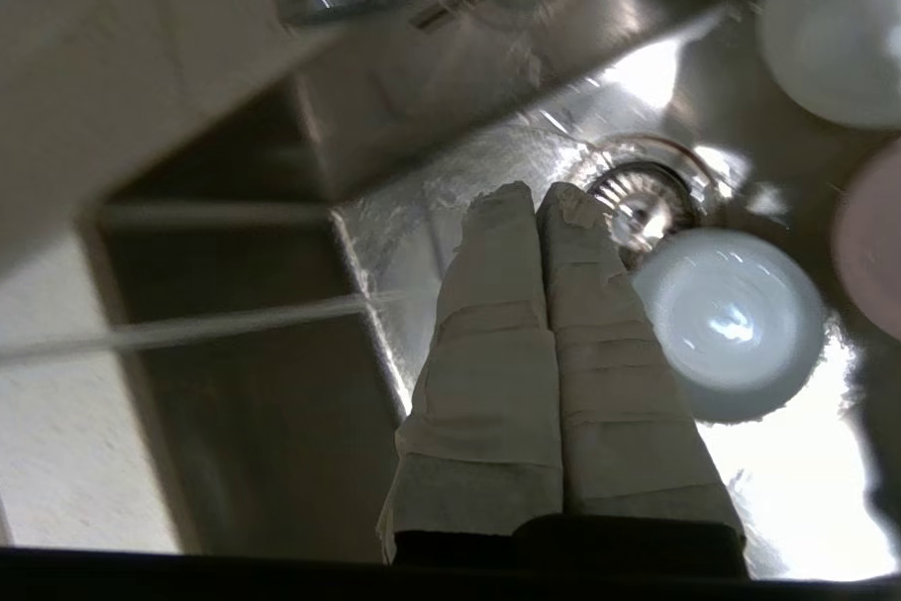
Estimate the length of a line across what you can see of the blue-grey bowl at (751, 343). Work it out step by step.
True span: about 13.4 cm
Edge pixels: (698, 228), (781, 406)
Span in pixels = sqrt((781 - 698)^2 + (406 - 228)^2) = 196 px
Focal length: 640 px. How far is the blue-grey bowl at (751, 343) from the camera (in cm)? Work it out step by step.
Distance = focal length * true span / span in pixels = 640 * 13.4 / 196 = 43.8 cm
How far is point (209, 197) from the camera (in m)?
0.42
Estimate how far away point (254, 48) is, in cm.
31.2
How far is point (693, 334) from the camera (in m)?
0.44
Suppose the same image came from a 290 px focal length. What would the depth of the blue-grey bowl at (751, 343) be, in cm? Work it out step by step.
Distance = focal length * true span / span in pixels = 290 * 13.4 / 196 = 19.8 cm
